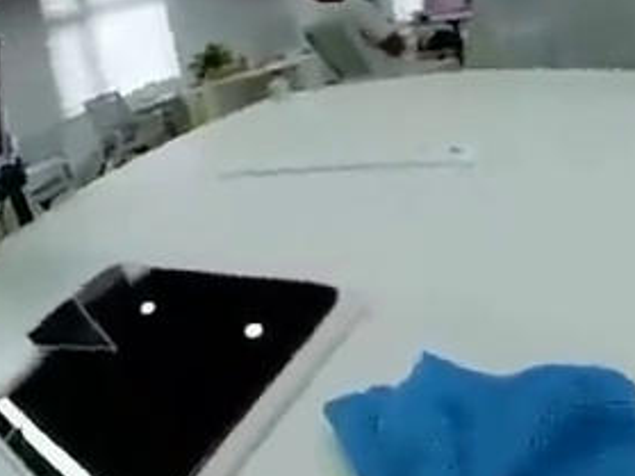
From the camera's viewpoint, the closer of the point at (194, 178) and the point at (37, 313) is the point at (37, 313).
The point at (565, 285) is at a depth of 257 millimetres.
The point at (287, 28) sits deeper in the scene than the point at (162, 26), by 1194 millimetres.
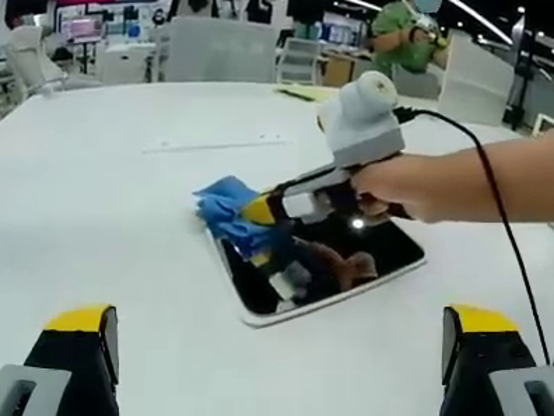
From the camera's viewpoint, the closer of the point at (25, 189) and the point at (193, 107) is the point at (25, 189).
The point at (137, 6) is at a depth of 4488 millimetres.
